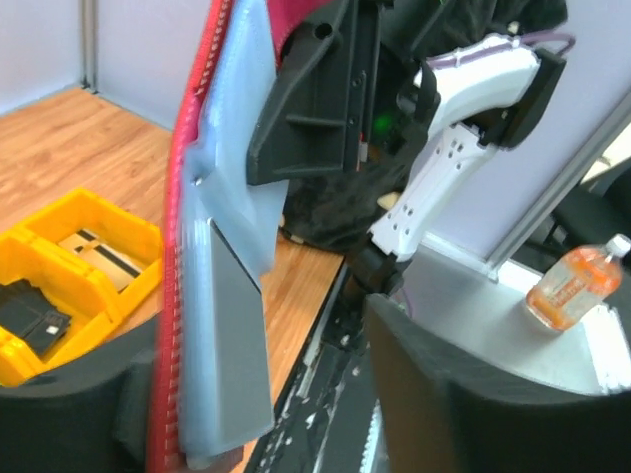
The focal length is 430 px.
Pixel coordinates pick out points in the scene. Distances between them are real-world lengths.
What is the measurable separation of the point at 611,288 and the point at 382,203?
1.397ft

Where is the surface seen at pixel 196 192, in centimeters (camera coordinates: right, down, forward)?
(-3.1, -1.1, 10.9)

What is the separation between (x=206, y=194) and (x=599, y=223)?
256.4 cm

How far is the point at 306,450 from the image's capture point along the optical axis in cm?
53.0

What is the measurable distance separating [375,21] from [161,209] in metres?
0.617

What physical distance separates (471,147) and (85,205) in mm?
542

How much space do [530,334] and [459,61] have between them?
0.609 metres

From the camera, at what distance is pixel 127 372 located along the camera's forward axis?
73mm

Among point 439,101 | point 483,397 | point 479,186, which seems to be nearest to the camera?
point 483,397

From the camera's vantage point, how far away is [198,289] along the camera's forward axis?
0.101 meters

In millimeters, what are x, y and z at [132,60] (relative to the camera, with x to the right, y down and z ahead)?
(-414, -397, 949)

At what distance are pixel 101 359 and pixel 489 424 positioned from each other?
0.067 meters

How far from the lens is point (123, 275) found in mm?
606

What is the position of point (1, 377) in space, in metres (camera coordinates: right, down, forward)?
(-0.342, 0.154, 0.443)

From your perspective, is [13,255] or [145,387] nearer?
[145,387]

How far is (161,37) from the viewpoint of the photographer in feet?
2.959

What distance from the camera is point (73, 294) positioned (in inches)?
20.86

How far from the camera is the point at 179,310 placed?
0.098m

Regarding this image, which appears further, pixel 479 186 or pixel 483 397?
pixel 479 186

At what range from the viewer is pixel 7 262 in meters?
0.529

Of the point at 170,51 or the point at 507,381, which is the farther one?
the point at 170,51

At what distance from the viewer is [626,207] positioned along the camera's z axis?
2.327m

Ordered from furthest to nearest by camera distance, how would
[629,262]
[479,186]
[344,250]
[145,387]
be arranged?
[629,262] → [479,186] → [344,250] → [145,387]
